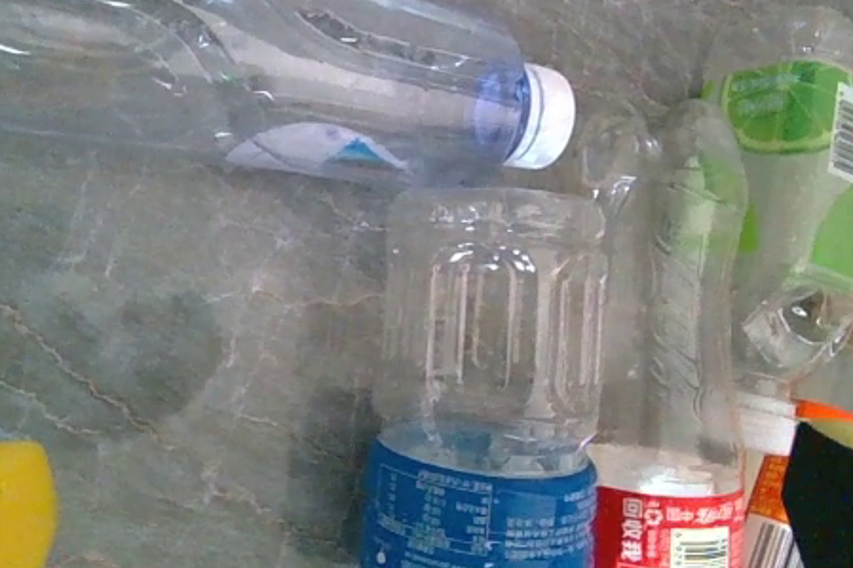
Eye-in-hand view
(1) To wedge a folded napkin into the gap between the blue-label bottle at (x=483, y=489) and the red-label bottle at (x=673, y=527), which side of the blue-label bottle at (x=483, y=489) should it go against, from the camera's view: left or right?
A. right
B. left
Solution: A
(2) Working right-to-left across the frame, which of the red-label bottle at (x=673, y=527) and the blue-label bottle at (x=483, y=489) gets handled last, the blue-label bottle at (x=483, y=489) or the red-label bottle at (x=673, y=527)?
A. the blue-label bottle
B. the red-label bottle
Solution: A
